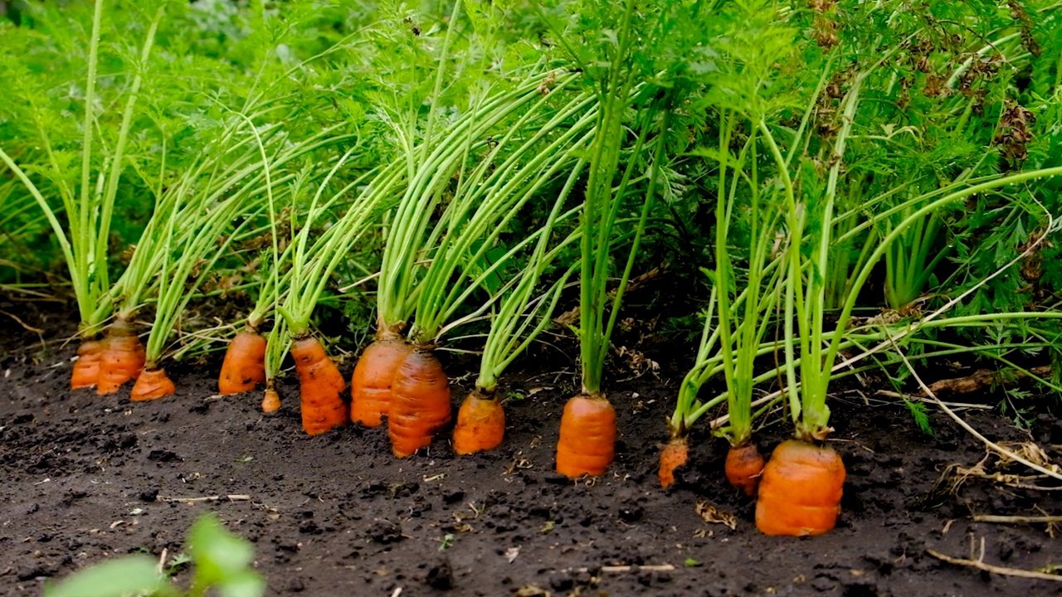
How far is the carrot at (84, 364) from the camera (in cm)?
273.0
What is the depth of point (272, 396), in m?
2.352
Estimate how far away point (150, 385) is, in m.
2.553
